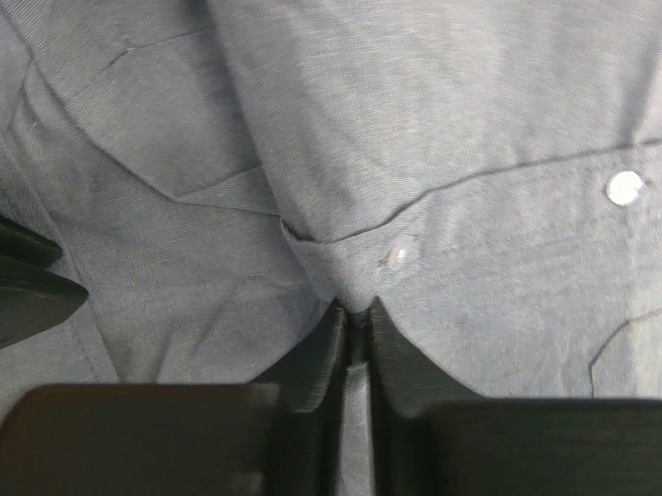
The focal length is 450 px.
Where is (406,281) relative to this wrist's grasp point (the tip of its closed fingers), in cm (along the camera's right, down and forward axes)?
(1.8, -0.8, 1.1)

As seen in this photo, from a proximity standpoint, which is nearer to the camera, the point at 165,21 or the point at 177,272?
the point at 165,21

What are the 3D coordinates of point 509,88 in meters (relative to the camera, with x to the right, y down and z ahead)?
(0.059, -0.053, 0.144)

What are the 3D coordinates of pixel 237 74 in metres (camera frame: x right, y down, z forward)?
(-0.027, -0.050, 0.130)

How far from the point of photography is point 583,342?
0.176 m

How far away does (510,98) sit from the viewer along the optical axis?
0.475 feet

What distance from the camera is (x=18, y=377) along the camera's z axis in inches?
6.11

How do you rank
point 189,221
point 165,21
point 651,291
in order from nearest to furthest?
point 165,21 → point 189,221 → point 651,291

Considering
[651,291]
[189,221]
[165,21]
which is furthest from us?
[651,291]

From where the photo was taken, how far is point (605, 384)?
183 mm

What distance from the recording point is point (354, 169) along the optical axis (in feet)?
0.446

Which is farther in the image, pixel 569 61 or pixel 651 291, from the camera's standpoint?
pixel 651 291

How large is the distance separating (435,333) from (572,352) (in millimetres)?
61

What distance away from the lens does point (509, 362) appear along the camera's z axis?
6.97 inches

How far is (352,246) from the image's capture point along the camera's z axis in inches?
5.56

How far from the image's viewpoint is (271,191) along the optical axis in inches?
5.94

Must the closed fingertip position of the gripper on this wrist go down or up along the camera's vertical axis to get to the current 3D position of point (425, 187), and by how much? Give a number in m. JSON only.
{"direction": "up", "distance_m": 0.040}

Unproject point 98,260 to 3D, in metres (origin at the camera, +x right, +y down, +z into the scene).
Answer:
(-0.075, 0.004, 0.150)

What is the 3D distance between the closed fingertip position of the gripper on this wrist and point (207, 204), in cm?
6.0

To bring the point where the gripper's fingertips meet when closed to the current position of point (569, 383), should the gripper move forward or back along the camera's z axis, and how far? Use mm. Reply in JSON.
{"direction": "forward", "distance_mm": 33}

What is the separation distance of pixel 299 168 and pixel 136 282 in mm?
70

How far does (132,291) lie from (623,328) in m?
0.190

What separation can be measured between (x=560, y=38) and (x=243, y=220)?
120 millimetres

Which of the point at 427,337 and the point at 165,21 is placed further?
the point at 427,337

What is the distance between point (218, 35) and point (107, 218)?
65 mm

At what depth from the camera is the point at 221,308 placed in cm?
16.9

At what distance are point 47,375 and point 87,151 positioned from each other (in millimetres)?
79
